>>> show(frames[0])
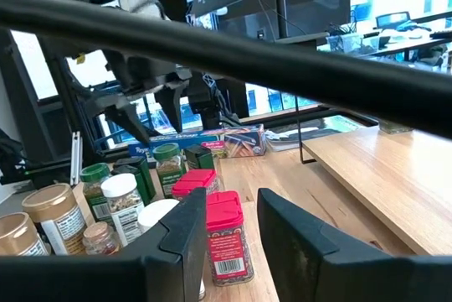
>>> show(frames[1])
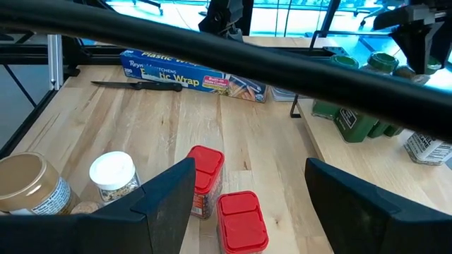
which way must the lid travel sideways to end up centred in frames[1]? Right.
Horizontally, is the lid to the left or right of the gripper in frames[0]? Left.
